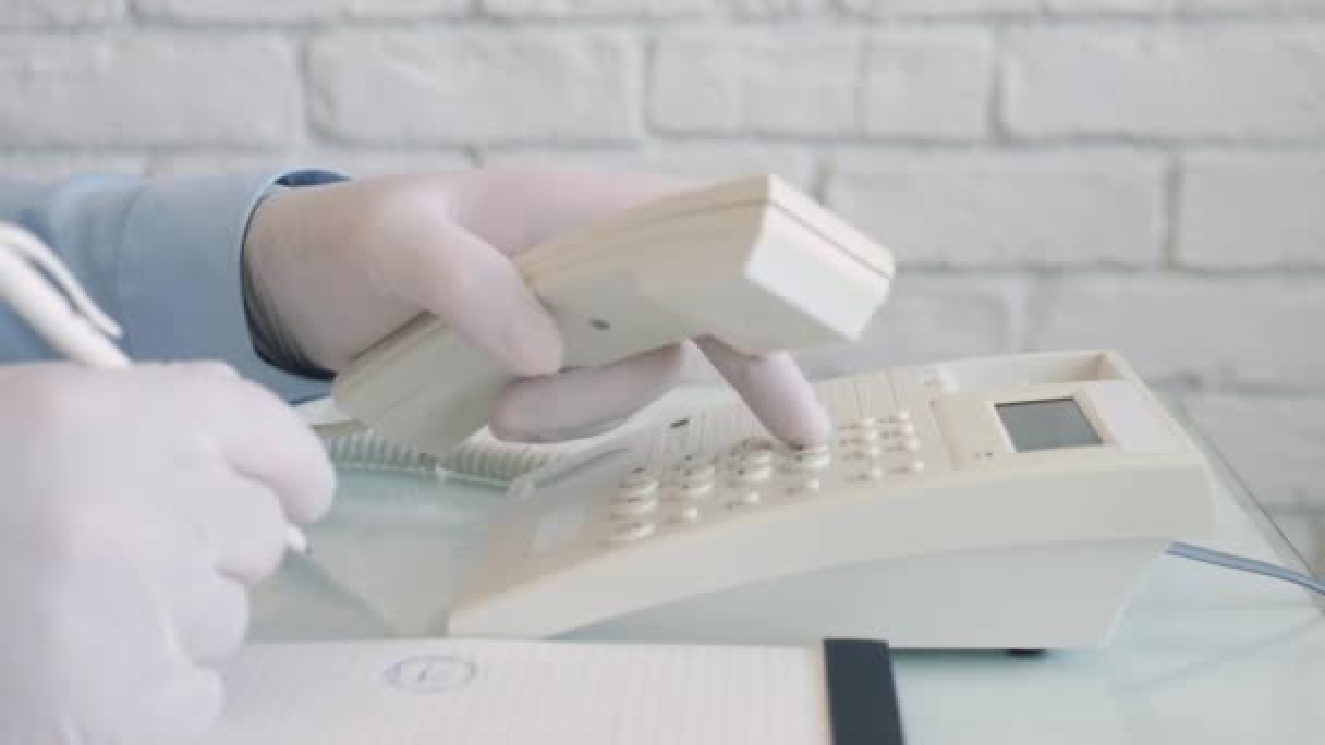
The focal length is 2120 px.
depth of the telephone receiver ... 24in
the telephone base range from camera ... 24in
